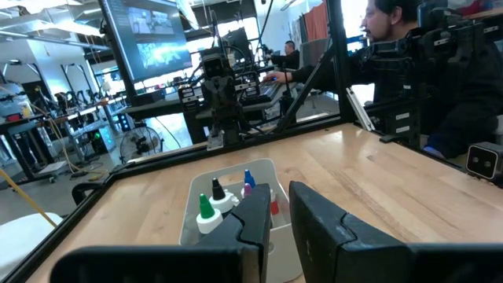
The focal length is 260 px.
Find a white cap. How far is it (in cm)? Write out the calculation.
Position in the image: (207, 224)
Edge pixels: (197, 225), (222, 217)
Size in pixels = sqrt((222 - 197)^2 + (225 - 217)^2) = 26 px
Real size ≈ 2.7 cm
Distance from the camera = focal length * real size / size in pixels = 260 * 2.7 / 26 = 27.0 cm
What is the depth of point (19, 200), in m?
3.317
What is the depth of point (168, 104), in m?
1.195
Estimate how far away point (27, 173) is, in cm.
373.6
